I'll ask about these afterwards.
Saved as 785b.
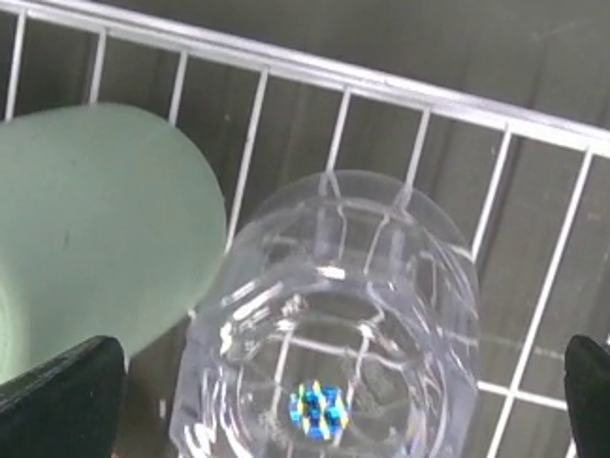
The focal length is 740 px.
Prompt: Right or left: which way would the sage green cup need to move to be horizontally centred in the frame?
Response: right

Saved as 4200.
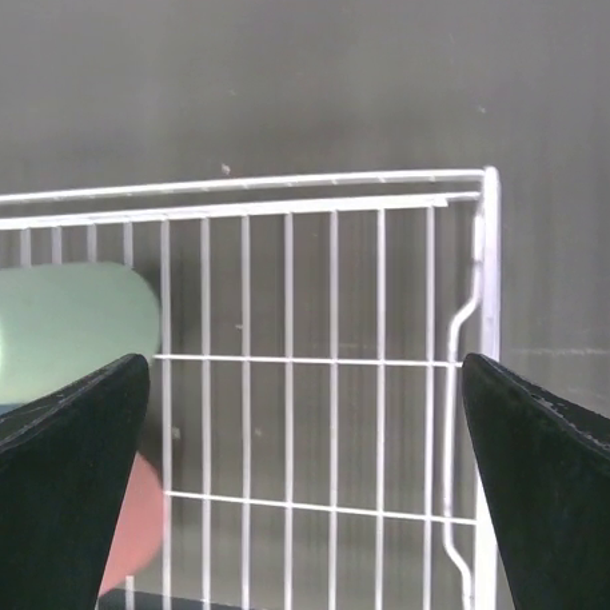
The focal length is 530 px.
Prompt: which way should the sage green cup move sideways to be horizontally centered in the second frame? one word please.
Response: right

